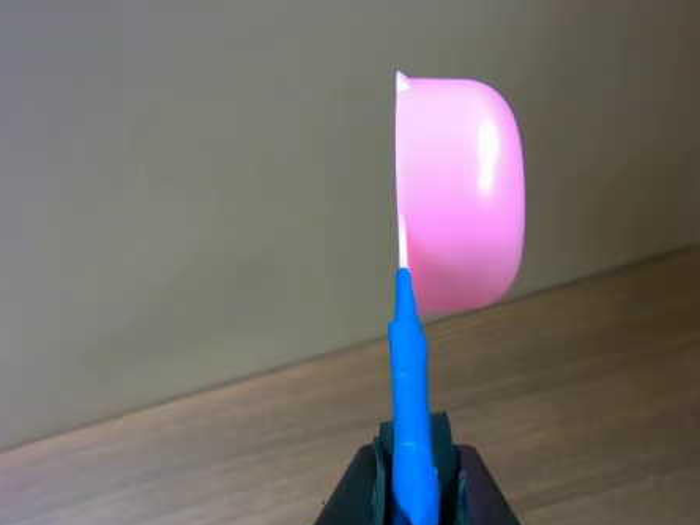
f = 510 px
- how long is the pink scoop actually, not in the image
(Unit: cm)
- 6.5 centimetres.
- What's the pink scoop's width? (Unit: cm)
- 3.4 centimetres.
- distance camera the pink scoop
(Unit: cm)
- 13.3 centimetres.
